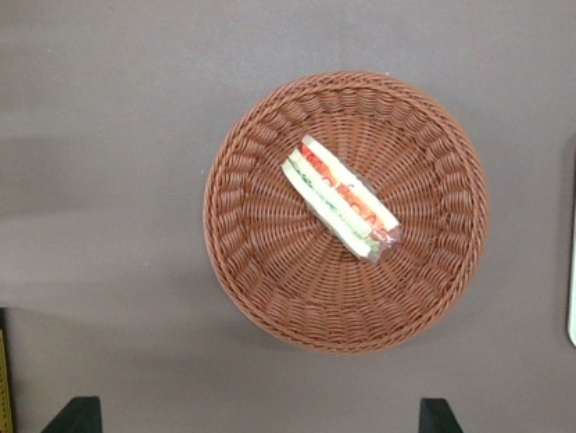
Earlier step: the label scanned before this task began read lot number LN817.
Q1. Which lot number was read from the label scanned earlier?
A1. The lot number read earlier was LN817.

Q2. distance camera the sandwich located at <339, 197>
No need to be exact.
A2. 513 millimetres from the camera.

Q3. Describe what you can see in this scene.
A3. A round brown woven basket sits on a plain grey surface with a wrapped sandwich inside it. Two dark gripper tips show at the bottom edge, and parts of other objects are cut off at the left and right edges.

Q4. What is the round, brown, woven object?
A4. A wicker-style basket

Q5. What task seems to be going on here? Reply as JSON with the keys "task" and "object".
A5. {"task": "placing an item in a basket or picking it up from there", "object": "sandwich"}

